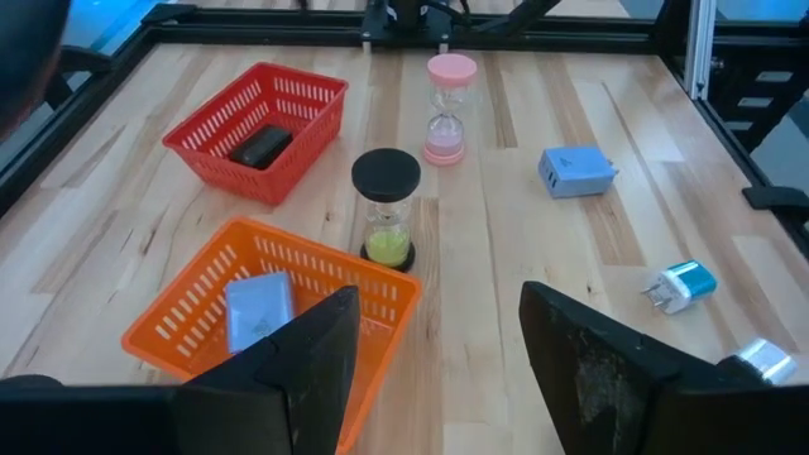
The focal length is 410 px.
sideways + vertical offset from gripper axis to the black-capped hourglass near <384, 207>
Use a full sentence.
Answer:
Move the gripper 1.0 in to the left and 1.1 in down.
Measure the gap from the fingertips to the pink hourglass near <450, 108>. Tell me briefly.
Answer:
About 12.2 in straight-line.
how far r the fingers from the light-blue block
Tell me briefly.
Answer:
8.4 in.
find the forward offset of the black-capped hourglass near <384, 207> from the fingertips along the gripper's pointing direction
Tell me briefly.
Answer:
7.1 in in the pointing direction.
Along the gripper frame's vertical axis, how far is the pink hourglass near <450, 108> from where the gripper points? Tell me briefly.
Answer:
Go 1.3 in up.
